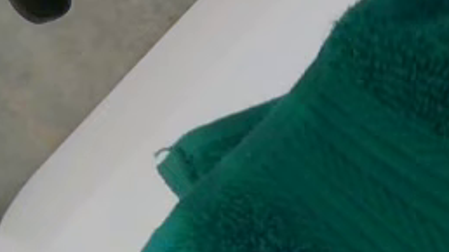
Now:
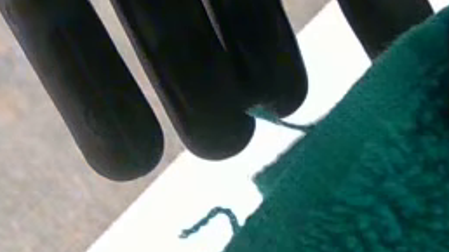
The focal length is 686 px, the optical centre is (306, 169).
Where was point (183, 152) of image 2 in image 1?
out of view
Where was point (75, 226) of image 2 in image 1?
[140, 15]
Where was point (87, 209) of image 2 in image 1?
out of view
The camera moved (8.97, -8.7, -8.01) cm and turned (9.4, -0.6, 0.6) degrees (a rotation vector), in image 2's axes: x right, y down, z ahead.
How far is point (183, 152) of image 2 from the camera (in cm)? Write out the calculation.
Match in image 1: out of view, so can't triangulate
Depth by eye ≈ 65.9 cm
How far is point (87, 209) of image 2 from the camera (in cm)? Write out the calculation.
Match in image 1: out of view, so can't triangulate
Depth by eye ≈ 65.2 cm
